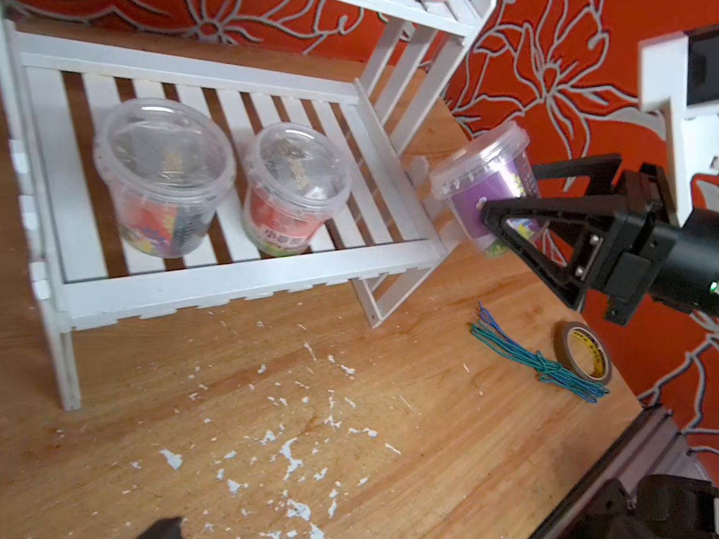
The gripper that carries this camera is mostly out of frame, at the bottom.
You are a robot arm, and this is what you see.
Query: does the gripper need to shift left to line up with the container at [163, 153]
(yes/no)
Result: Yes.
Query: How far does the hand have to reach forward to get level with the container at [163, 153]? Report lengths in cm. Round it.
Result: 18 centimeters.
